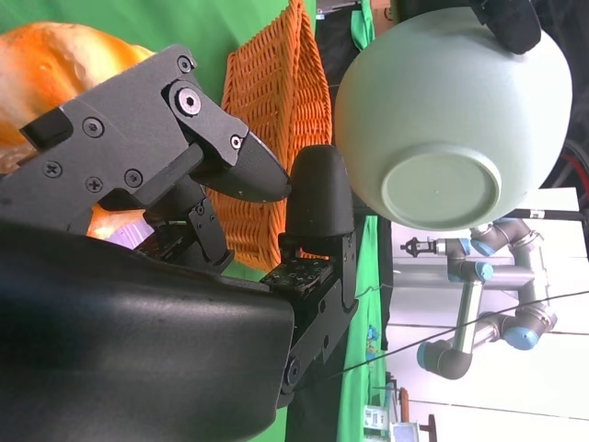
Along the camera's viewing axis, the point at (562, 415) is 149.4 cm out.
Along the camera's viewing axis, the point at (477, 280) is 131.8 cm out.
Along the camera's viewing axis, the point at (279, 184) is 15.6 cm out.
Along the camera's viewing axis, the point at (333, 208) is 16.5 cm out.
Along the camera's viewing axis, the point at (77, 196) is 8.4 cm out.
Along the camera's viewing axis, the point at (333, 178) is 16.8 cm out.
